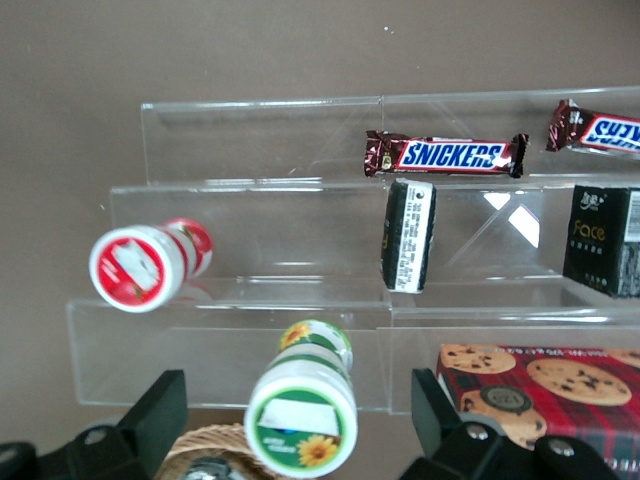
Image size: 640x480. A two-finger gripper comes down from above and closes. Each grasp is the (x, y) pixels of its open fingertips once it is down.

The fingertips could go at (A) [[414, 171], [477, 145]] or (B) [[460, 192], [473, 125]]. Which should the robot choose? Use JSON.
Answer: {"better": "B", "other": "too_narrow"}

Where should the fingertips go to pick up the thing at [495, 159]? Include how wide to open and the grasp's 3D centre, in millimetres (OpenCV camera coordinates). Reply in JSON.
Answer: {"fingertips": [[435, 129], [454, 186]], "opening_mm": 57, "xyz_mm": [115, -78, 367]}

